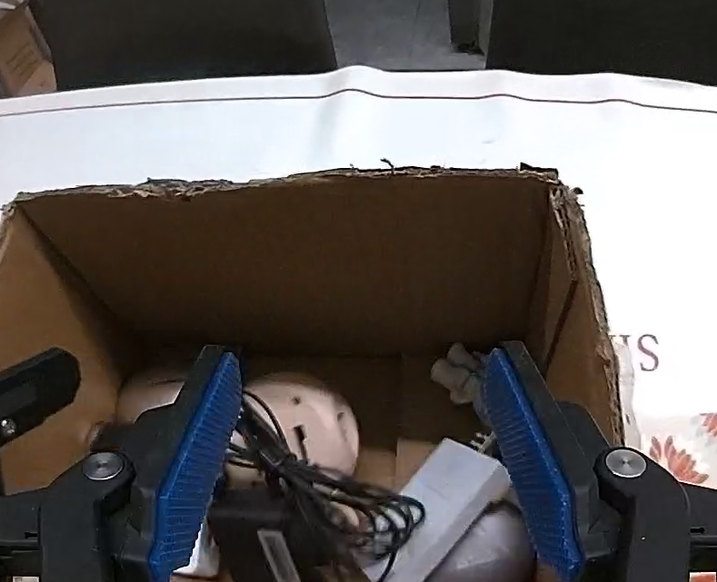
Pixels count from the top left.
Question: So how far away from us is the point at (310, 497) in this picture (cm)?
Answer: 22.1 centimeters

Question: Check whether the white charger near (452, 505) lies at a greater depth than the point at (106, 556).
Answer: Yes

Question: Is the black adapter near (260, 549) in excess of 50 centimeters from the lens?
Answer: No

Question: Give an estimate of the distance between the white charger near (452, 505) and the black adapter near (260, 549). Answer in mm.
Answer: 83 millimeters

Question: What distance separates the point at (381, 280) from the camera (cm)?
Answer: 24.2 centimeters

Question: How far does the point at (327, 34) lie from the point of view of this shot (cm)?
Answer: 50.6 centimeters

